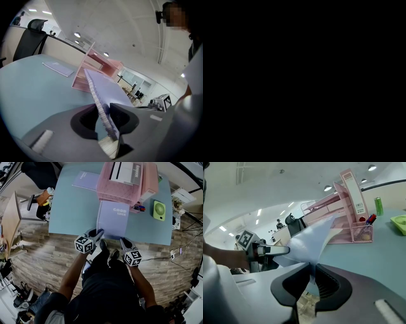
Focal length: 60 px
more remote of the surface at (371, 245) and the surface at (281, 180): the surface at (281, 180)
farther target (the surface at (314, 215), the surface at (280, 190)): the surface at (280, 190)
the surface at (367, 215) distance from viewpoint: 0.169 meters
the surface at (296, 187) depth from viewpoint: 2.577 meters
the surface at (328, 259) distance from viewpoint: 0.249 meters
